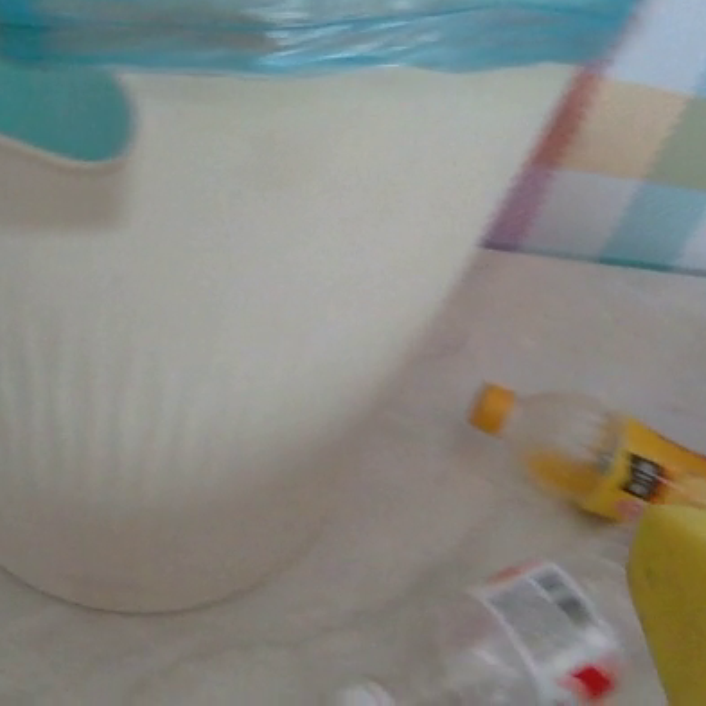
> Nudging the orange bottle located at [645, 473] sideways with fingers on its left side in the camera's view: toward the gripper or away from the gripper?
away from the gripper
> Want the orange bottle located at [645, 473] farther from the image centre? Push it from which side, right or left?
left
